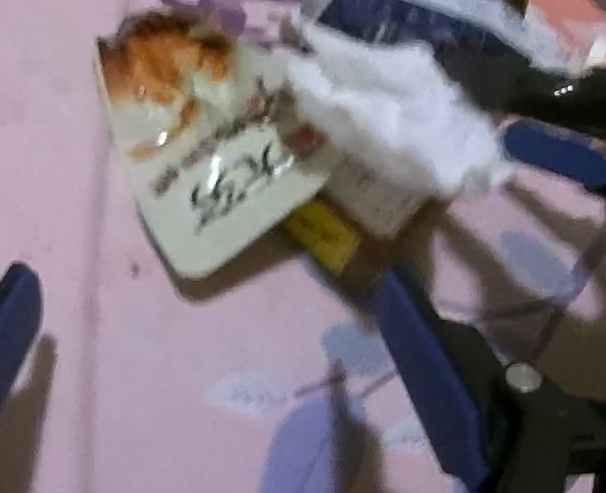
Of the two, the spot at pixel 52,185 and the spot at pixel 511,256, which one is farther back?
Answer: the spot at pixel 511,256
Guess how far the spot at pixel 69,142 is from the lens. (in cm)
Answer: approx. 17.1 cm
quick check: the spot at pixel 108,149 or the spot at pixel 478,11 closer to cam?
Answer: the spot at pixel 108,149
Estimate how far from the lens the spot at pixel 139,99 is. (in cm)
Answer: approx. 18.2 cm
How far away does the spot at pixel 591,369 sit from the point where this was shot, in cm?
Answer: approx. 19.4 cm
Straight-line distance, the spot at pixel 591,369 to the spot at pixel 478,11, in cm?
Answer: approx. 18.1 cm
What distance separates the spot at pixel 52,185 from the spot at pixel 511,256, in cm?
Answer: approx. 18.6 cm
